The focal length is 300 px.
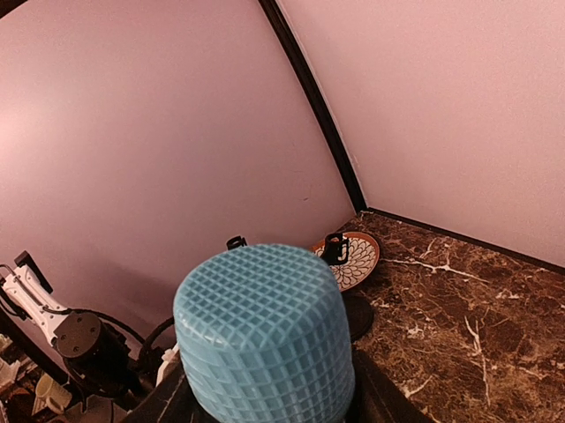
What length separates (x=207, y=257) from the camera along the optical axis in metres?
0.75

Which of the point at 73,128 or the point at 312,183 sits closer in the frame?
the point at 73,128

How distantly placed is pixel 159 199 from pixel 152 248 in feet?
0.40

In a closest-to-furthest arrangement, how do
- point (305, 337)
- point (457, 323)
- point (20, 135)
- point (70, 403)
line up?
point (305, 337) → point (457, 323) → point (20, 135) → point (70, 403)

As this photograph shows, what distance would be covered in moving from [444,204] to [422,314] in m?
0.27

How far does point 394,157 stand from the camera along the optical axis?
0.68 meters

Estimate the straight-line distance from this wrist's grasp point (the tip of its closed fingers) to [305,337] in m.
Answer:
0.05

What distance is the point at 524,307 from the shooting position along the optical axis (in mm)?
366

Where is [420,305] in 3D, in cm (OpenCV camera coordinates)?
(27.0, 17.2, 49.8)

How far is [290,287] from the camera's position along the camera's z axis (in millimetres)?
64

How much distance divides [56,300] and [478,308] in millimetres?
899

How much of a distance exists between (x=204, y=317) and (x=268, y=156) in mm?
730

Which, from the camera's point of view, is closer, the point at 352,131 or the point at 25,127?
the point at 25,127

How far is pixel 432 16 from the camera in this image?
37.7 centimetres

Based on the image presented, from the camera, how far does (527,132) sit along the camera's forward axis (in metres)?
0.35

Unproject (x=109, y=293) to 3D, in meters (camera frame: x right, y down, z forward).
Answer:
(-0.404, 0.197, 0.648)

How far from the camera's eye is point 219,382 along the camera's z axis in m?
0.06

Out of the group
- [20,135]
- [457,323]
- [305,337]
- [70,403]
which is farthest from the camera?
[70,403]

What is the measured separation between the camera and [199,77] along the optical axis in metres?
0.65

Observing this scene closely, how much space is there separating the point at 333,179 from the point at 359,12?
1.587ft

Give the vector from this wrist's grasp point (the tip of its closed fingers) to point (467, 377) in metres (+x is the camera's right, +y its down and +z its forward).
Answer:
(0.285, 0.192, 0.244)

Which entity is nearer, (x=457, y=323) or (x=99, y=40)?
(x=457, y=323)

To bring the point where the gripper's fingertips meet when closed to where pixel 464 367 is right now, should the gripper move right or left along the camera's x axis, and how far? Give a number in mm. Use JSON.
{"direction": "right", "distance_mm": 287}

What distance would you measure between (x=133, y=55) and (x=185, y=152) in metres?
0.26

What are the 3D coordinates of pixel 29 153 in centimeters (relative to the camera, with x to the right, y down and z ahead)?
(-54.0, -12.9, 50.8)

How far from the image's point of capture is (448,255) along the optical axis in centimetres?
56.1

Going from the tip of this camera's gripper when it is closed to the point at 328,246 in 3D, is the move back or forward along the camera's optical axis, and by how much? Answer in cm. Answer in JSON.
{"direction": "forward", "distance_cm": 38.8}
